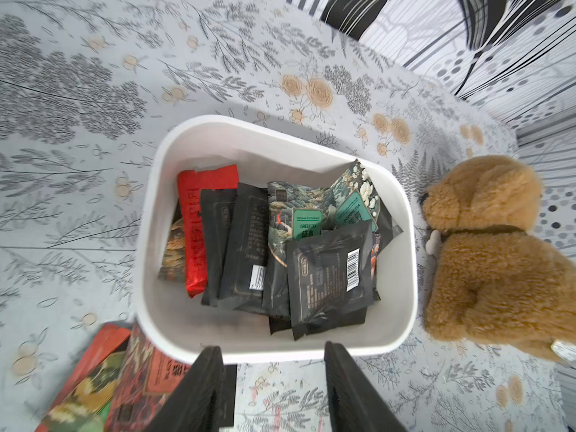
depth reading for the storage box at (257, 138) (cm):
20.5
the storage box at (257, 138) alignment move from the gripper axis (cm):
1.1 left / 5.2 up
